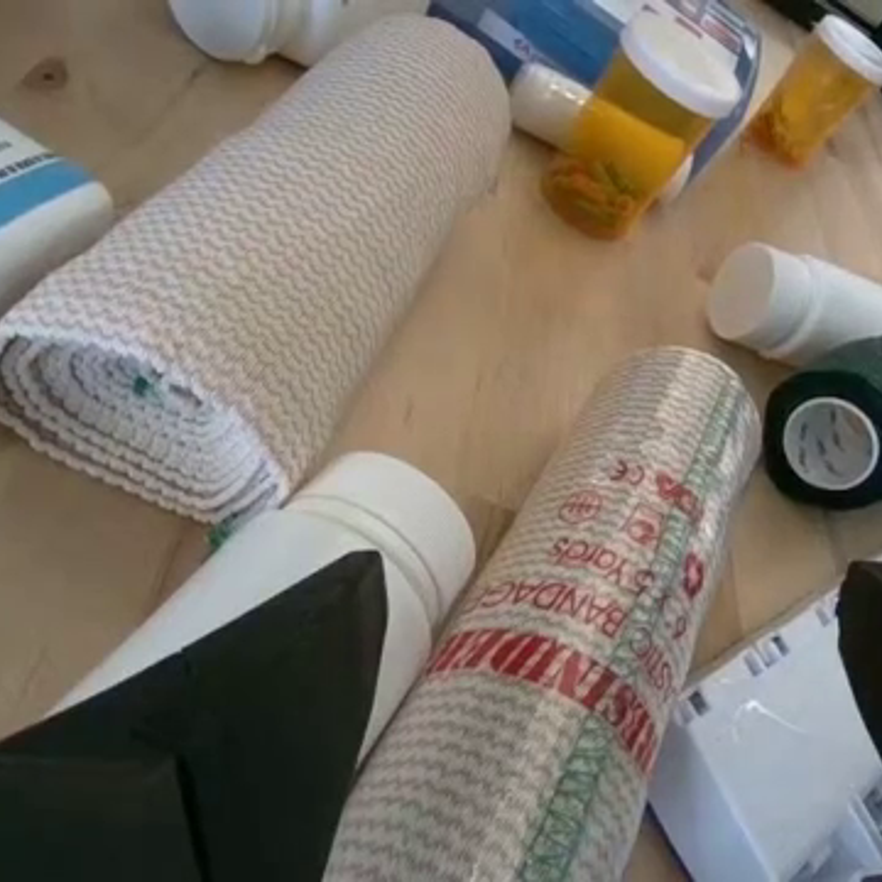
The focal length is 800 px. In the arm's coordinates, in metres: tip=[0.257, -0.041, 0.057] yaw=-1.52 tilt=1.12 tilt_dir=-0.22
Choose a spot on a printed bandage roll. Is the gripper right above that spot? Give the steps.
Printed bandage roll: at (594, 611)
Spot straight below the gripper: (510, 672)
Error right in the picture ≈ 0.015 m
Error up in the picture ≈ 0.013 m
Picture right, in the arm's axes = (cos(yaw), sin(yaw)) = (cos(-1.52), sin(-1.52)) = (0.051, -0.999)
Picture up, in the arm's axes = (-sin(yaw), cos(yaw)) = (0.999, 0.051)
Move = error right × picture right + error up × picture up = 0.015 × (0.051, -0.999) + 0.013 × (0.999, 0.051) = (0.014, -0.014) m
New position = tip + move = (0.257, -0.041) + (0.014, -0.014) = (0.271, -0.055) m
Distance to move = √(0.014² + (-0.014)²) = 0.01980 m
Lined up (within 0.02 m)? 0.01980 < 0.02, so yes
